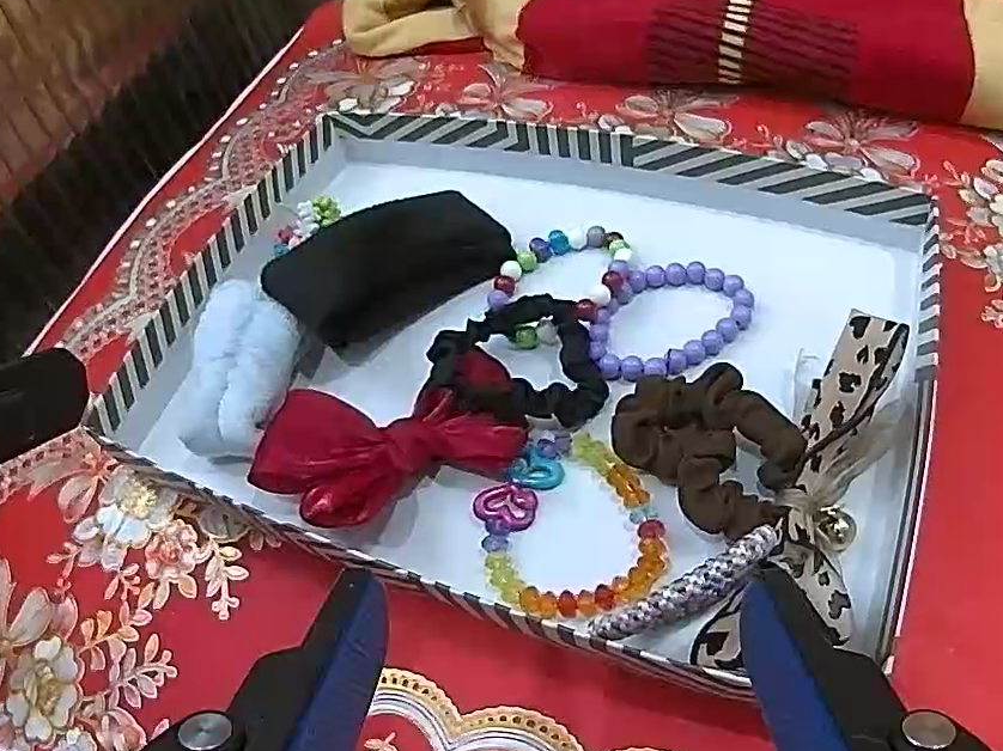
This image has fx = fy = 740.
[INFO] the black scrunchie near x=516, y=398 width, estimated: 2.2 inches.
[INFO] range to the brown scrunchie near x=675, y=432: 10.3 inches.
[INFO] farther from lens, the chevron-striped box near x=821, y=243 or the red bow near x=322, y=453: The chevron-striped box.
